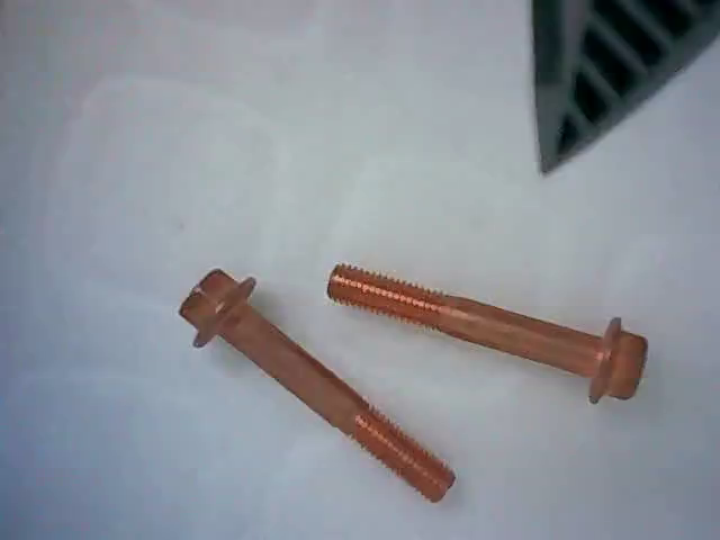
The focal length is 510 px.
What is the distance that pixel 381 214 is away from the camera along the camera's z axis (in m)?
0.19

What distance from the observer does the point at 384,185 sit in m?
0.19

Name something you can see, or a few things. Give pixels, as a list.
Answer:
- bolts [321,388]
